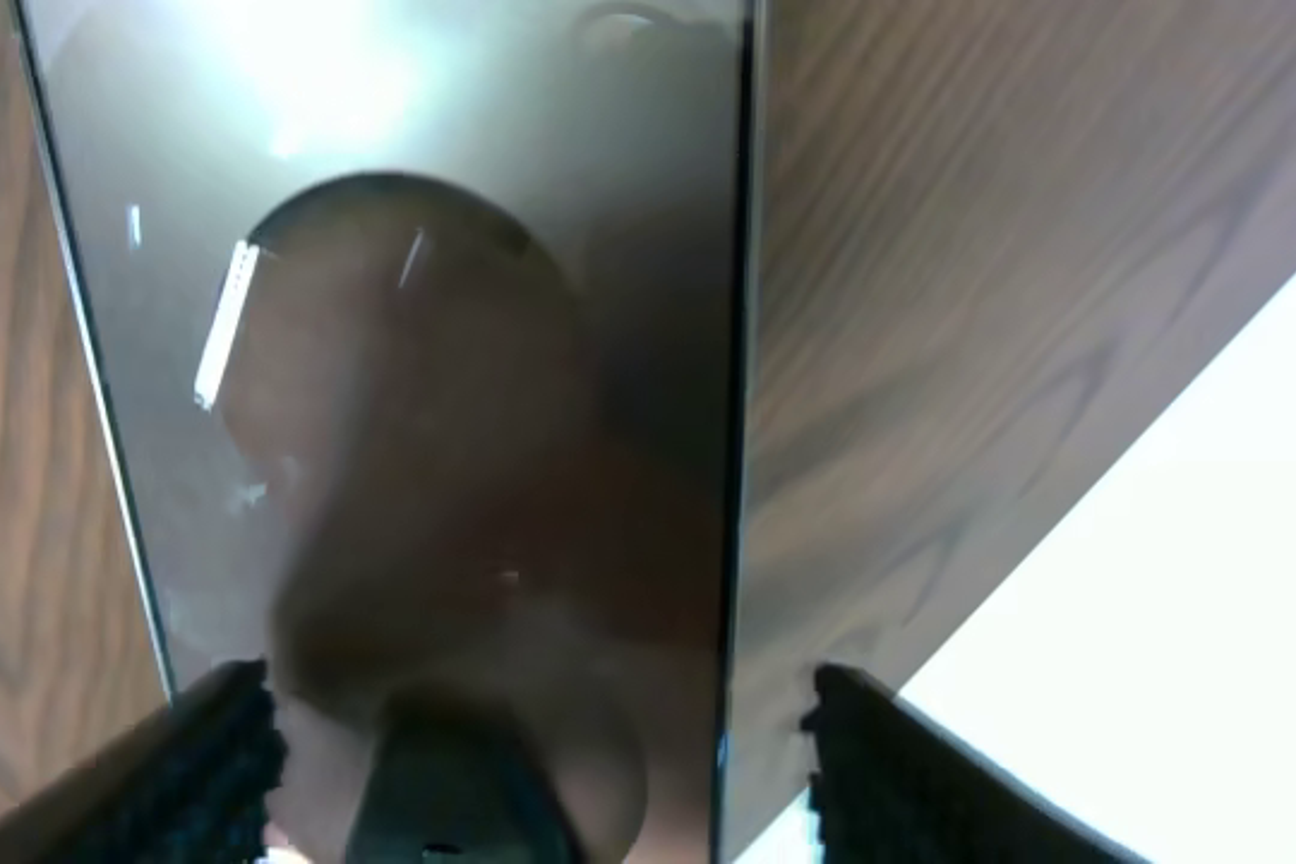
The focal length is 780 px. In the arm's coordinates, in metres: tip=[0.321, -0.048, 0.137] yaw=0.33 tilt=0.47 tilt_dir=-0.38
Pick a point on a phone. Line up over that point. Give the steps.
Phone: at (404, 195)
Where the gripper would land: (349, 187)
Gap right in the picture ≈ 0.013 m
Gap up in the picture ≈ -0.005 m
Picture right, in the arm's axes = (cos(yaw), sin(yaw)) = (cos(0.33), sin(0.33)) = (0.946, 0.324)
Picture up, in the arm's axes = (-sin(yaw), cos(yaw)) = (-0.324, 0.946)
Move = gap right * picture right + gap up * picture up = 0.013 * (0.946, 0.324) + (-0.005) * (-0.324, 0.946) = (0.014, -0.001) m
Target = tip + move = (0.321, -0.048) + (0.014, -0.001) = (0.335, -0.049) m
Length of the move = sqrt(0.014^2 + (-0.001)^2) = 0.014 m
Already lined up (within 0.02 m)? 0.014 < 0.02, so yes
